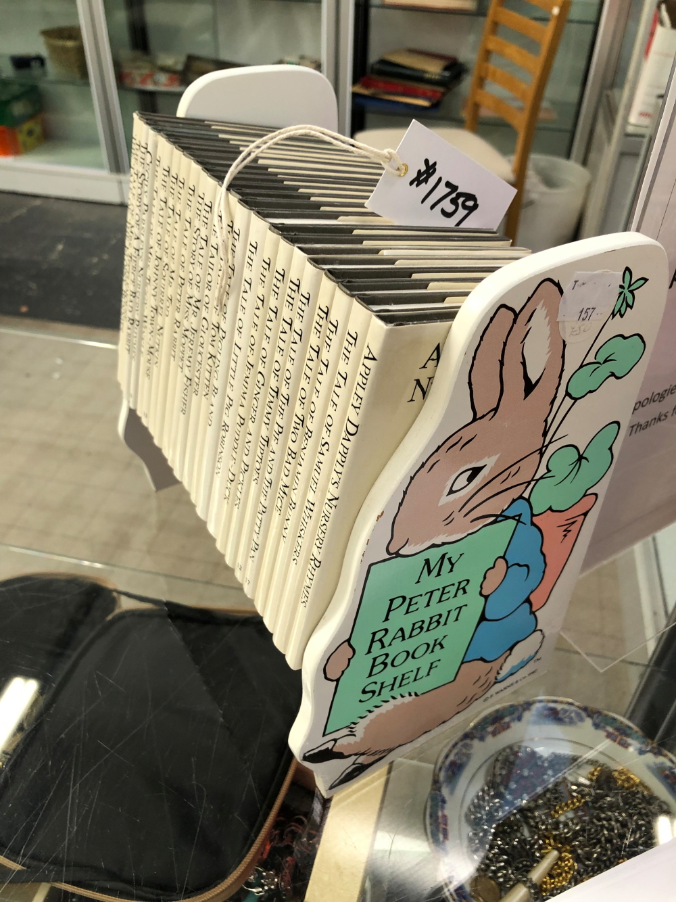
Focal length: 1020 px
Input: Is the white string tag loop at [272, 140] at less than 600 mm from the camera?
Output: Yes.
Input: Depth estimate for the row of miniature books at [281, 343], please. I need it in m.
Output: ~0.428 m.
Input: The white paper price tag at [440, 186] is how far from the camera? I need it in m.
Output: ~0.456 m.
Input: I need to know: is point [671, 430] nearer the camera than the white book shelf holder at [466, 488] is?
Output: No.
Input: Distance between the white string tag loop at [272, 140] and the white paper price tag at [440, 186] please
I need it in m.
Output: ~0.077 m.
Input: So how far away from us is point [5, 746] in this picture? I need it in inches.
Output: ~21.3 in.
